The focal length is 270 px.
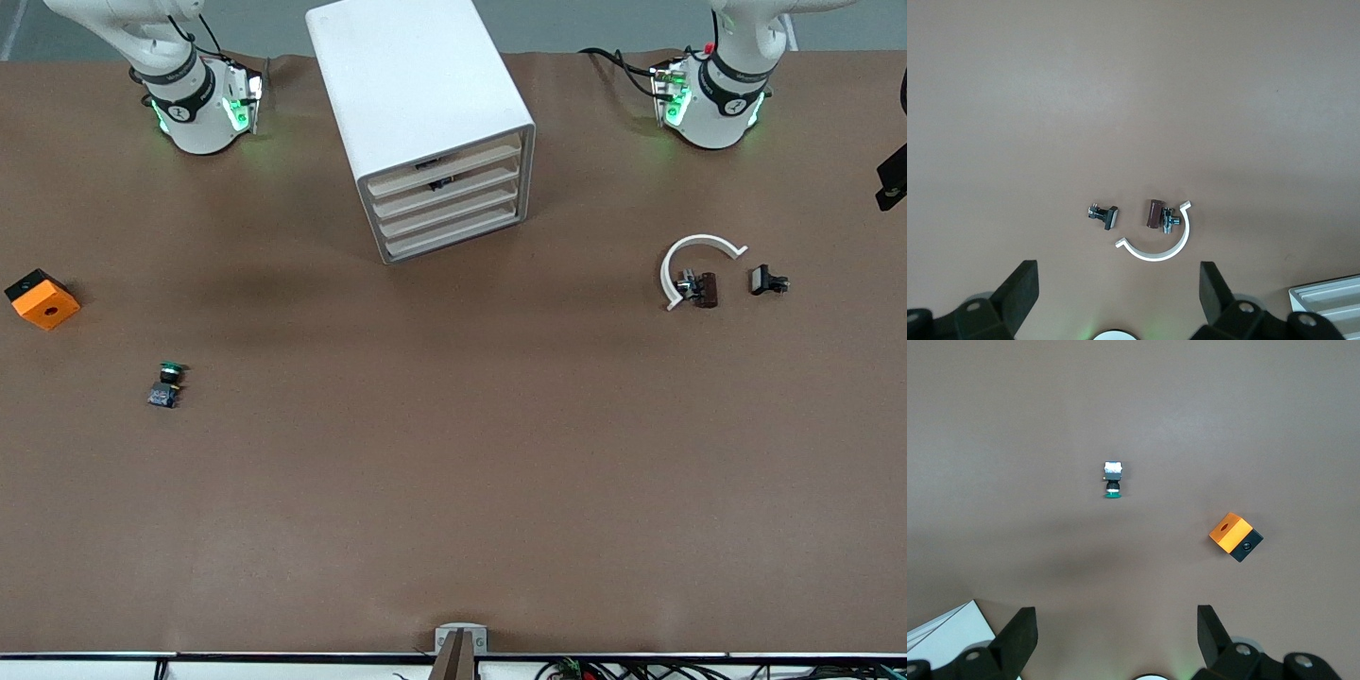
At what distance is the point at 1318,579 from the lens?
2.117 feet

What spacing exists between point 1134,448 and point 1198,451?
5.48 inches

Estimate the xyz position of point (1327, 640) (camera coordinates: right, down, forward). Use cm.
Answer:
(47.7, 32.1, 67.2)

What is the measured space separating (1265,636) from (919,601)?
859mm

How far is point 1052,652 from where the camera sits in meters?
0.69

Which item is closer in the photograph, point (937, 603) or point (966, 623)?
point (966, 623)

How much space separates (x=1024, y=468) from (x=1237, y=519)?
474 millimetres

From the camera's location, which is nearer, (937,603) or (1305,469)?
(1305,469)

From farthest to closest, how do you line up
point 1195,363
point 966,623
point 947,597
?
point 947,597, point 966,623, point 1195,363

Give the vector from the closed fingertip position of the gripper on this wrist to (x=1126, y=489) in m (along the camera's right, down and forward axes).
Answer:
(-0.008, -0.109, 0.452)

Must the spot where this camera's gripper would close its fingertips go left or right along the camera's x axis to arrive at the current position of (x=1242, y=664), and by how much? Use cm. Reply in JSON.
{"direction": "right", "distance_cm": 4.9}

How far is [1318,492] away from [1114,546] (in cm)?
47.6

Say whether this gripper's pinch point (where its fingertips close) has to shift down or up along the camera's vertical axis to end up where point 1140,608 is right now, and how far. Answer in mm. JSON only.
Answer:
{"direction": "down", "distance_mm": 178}

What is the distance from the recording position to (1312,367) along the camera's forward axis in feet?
1.85

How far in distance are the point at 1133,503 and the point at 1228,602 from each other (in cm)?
33.4

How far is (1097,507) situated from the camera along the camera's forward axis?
0.62 meters

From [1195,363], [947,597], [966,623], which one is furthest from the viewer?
[947,597]

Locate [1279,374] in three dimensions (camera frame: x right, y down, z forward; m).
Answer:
(0.302, -0.286, 0.568)

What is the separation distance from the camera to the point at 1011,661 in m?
0.12

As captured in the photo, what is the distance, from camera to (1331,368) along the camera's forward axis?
1.850ft

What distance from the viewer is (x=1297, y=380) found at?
0.57 meters

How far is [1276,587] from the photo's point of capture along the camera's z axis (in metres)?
0.65

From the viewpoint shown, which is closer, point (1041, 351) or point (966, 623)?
point (1041, 351)

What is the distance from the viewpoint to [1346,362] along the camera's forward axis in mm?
561

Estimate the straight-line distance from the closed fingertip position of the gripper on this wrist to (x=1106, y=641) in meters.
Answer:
0.58

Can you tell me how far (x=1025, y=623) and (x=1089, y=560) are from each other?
1.697ft

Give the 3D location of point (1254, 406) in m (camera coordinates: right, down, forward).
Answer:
(0.253, -0.223, 0.579)
